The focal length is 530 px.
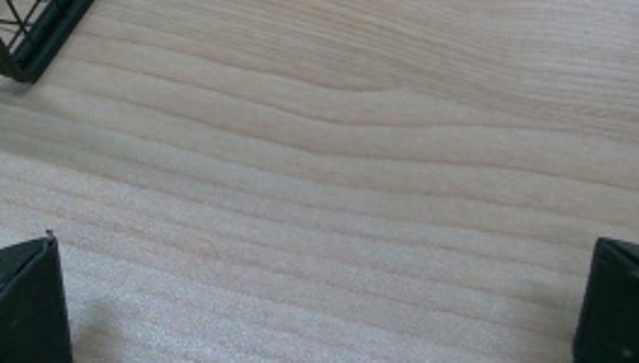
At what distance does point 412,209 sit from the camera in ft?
0.364

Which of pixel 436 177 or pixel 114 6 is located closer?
pixel 436 177

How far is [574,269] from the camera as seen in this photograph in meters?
0.107

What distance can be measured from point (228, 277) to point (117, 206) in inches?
1.12

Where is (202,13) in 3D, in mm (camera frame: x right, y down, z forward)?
(-30, -43, 137)

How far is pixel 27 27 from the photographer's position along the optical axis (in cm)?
12.9

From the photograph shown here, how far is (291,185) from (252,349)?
36mm

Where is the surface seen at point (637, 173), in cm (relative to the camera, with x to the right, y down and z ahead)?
(6.8, -0.2, 11.9)

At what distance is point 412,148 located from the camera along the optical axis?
11.9 centimetres

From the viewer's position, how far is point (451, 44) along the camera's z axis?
13.6 centimetres

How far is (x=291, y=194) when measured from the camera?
0.364 feet

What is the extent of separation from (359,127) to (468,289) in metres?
0.043

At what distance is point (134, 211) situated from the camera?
0.106m

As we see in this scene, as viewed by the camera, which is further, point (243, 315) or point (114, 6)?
point (114, 6)

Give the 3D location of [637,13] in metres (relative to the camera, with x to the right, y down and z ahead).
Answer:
(0.081, -0.043, 0.145)

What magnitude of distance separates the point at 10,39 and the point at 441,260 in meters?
0.115

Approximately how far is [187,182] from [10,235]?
0.038 meters

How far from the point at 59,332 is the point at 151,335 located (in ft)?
0.070

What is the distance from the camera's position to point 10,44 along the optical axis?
4.84 inches

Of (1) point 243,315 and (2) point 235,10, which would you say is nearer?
(1) point 243,315

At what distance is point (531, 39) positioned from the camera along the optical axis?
138 mm
